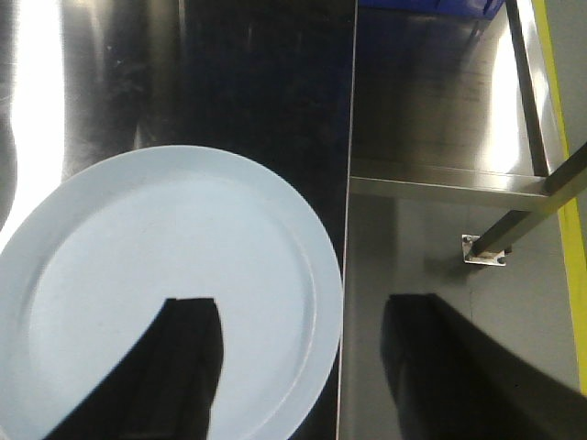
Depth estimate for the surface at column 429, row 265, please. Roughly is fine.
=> Depth: 1.16 metres.
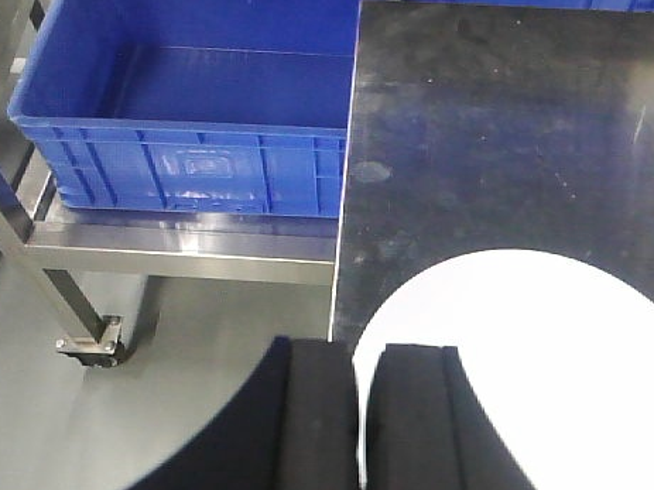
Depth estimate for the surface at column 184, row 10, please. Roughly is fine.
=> Depth: 1.06 metres.
